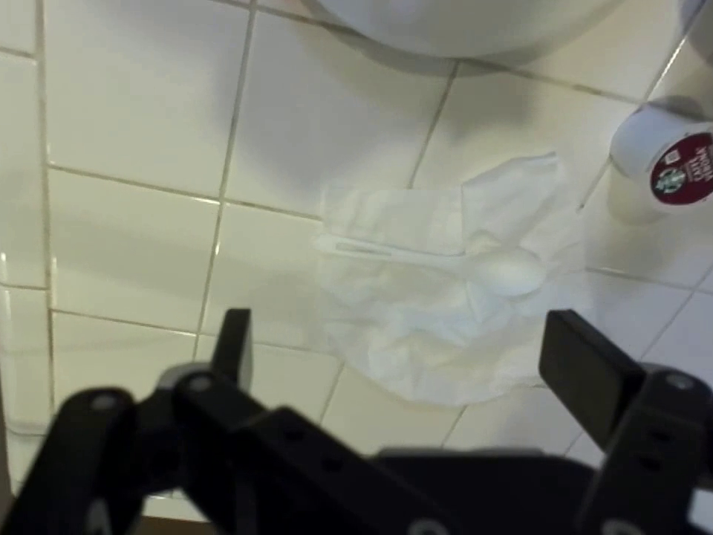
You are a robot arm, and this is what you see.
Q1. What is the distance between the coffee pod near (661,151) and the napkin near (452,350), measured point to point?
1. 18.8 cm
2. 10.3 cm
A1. 1

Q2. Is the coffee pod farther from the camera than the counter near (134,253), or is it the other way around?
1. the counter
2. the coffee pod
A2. 1

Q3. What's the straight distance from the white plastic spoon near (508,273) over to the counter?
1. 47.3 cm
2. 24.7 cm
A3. 2

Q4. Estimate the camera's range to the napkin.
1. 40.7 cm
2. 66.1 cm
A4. 1

